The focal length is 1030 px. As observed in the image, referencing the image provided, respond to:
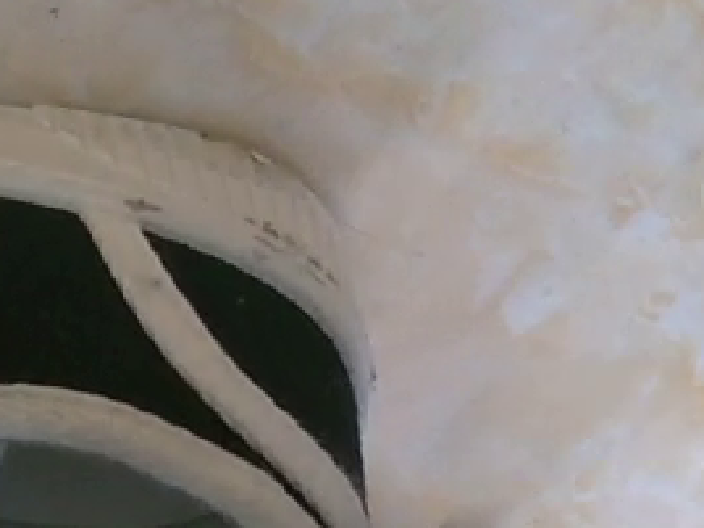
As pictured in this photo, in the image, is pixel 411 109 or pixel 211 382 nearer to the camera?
pixel 211 382

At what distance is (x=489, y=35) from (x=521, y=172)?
3.0 cm

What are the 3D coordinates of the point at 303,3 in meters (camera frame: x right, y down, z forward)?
(-0.009, -0.044, 0.183)

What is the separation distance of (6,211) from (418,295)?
0.345 ft

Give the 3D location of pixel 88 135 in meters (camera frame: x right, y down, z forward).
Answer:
(-0.043, -0.021, 0.168)

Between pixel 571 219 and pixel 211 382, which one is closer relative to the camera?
pixel 211 382

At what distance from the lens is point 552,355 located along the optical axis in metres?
0.24

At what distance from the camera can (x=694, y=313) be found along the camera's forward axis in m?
0.25

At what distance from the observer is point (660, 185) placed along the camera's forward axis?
22.6 cm

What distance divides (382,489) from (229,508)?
0.409 ft

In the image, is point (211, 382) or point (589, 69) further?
point (589, 69)

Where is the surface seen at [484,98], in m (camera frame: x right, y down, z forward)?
(0.024, -0.030, 0.203)

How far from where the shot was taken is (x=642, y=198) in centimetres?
22.6

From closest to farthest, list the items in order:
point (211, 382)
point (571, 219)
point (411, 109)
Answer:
point (211, 382) → point (411, 109) → point (571, 219)

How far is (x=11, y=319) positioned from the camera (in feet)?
0.41

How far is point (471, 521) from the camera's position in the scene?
0.856ft

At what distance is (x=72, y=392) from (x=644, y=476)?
188 mm

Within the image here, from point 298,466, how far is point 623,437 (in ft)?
0.48

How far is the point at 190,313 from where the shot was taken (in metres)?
0.14

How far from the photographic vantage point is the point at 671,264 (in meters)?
0.24

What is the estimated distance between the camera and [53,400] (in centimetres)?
11.9

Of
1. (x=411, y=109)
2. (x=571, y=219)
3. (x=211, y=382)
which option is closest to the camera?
(x=211, y=382)
